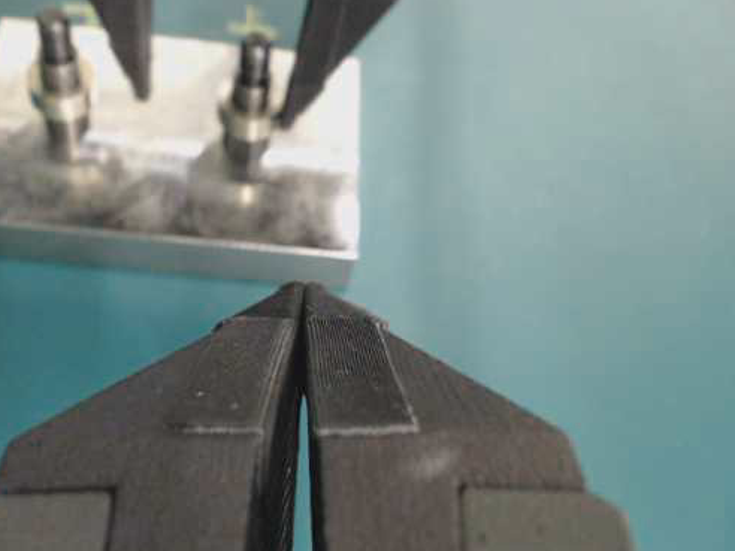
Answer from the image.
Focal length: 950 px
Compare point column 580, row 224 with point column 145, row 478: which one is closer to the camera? point column 145, row 478
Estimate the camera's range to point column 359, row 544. ~8 centimeters
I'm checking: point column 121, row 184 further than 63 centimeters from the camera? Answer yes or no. no
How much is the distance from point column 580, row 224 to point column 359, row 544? ~35 centimeters
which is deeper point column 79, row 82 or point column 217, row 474 point column 79, row 82
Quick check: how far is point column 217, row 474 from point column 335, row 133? ~31 centimeters
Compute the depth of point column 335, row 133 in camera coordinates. ~38 centimeters
